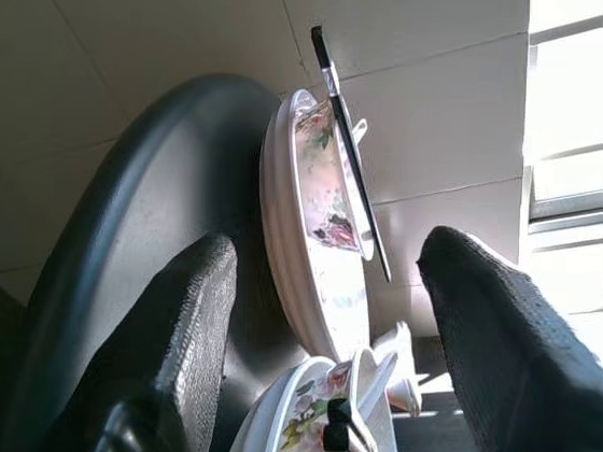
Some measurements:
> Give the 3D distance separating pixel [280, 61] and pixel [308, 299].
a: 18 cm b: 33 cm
b
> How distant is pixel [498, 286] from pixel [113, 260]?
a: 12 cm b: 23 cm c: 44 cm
a
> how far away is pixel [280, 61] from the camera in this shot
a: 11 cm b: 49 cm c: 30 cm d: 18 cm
b
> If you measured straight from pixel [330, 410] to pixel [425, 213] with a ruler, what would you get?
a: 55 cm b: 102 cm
a
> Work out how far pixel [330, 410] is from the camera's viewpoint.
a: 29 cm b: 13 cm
b
